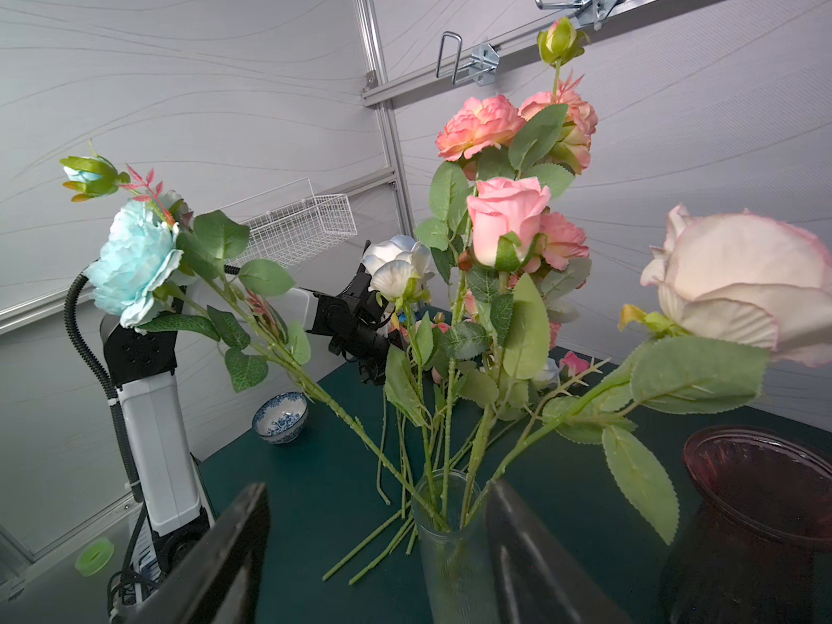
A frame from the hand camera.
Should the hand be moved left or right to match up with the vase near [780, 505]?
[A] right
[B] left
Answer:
[A]
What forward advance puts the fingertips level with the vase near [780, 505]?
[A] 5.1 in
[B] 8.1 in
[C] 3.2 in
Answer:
[A]
